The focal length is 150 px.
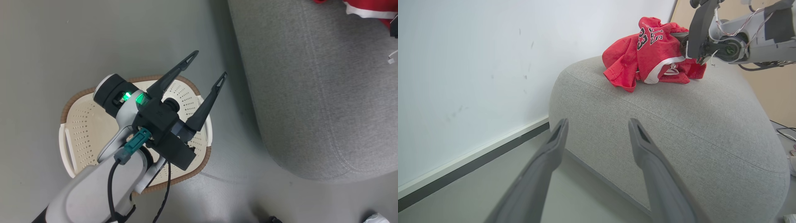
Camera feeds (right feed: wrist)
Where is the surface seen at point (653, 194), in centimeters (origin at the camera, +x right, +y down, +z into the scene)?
(2.7, 3.9, 7.4)

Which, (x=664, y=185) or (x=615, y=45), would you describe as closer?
(x=664, y=185)

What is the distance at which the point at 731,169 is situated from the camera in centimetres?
24.2

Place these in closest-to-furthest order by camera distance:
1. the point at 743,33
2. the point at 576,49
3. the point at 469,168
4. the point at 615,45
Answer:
1. the point at 743,33
2. the point at 615,45
3. the point at 469,168
4. the point at 576,49

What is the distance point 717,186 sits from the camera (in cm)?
25.0

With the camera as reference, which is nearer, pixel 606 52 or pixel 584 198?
pixel 606 52

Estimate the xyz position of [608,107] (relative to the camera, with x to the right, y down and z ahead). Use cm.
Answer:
(2.0, -2.3, 32.5)

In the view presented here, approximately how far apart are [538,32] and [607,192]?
0.53 metres

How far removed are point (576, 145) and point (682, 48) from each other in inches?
12.63

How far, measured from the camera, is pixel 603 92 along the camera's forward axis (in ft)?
1.09

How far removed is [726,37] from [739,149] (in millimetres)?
192

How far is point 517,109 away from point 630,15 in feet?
2.31

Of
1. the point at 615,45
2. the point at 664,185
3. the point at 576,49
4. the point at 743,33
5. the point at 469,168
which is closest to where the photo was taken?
the point at 664,185

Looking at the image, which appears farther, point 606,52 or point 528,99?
point 528,99

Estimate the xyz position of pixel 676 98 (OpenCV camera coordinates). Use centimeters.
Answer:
(16.3, -4.2, 31.4)

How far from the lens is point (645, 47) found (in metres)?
0.28

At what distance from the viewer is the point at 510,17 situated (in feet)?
1.14

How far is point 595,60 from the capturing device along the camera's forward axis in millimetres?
418

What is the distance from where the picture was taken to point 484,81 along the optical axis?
0.37 m

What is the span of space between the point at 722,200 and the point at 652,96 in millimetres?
221

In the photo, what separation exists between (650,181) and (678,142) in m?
0.23

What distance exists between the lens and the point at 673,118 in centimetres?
28.5

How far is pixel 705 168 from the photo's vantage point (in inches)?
10.10
